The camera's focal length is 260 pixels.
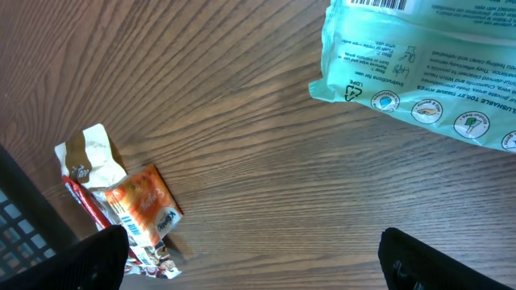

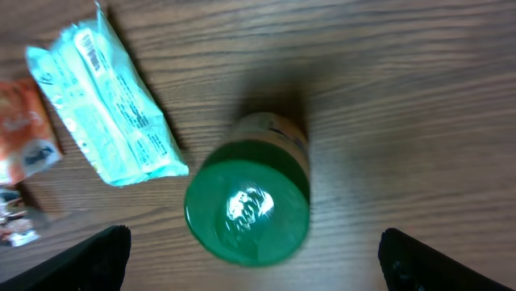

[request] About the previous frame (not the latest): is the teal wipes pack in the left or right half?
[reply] right
